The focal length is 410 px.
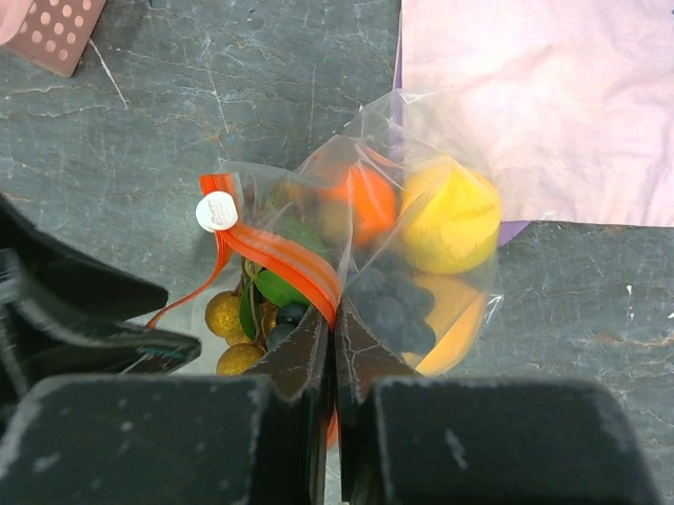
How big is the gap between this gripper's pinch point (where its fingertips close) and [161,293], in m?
0.14

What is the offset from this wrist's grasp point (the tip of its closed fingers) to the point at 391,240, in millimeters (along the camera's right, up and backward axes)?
(37, 25, -116)

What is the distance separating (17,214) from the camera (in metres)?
0.18

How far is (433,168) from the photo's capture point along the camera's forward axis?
12.77 inches

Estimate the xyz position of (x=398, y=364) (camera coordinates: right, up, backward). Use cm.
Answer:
(1.3, -2.3, -8.6)

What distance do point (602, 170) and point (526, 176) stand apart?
66mm

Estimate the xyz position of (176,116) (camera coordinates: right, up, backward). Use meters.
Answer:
(-0.137, 0.118, -0.349)

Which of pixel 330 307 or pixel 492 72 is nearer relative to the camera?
pixel 330 307

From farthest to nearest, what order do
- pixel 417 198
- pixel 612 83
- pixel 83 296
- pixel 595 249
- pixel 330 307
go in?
pixel 595 249 → pixel 612 83 → pixel 417 198 → pixel 83 296 → pixel 330 307

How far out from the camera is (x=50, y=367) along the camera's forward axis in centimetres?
15.4

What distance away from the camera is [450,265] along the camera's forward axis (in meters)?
0.28

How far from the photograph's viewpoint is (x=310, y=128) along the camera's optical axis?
0.35 m

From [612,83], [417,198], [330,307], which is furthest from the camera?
[612,83]

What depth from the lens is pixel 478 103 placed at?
1.126ft

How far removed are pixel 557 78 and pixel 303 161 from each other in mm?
221

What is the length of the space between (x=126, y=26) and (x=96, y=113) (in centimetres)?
7.7

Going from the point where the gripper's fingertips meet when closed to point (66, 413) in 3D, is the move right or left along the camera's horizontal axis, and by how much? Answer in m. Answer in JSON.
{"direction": "left", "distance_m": 0.020}

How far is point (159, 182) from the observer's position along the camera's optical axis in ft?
1.16

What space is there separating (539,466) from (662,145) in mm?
419

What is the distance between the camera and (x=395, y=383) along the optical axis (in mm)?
35

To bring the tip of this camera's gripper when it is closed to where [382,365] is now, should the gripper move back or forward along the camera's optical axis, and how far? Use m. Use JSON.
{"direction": "back", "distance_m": 0.065}

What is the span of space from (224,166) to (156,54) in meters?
0.11

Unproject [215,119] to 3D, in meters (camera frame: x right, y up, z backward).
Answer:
(-0.104, 0.115, -0.350)

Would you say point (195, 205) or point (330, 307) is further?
point (195, 205)

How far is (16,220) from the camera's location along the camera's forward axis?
6.77 inches

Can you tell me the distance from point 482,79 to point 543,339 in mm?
231

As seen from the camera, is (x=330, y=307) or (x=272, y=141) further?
(x=272, y=141)
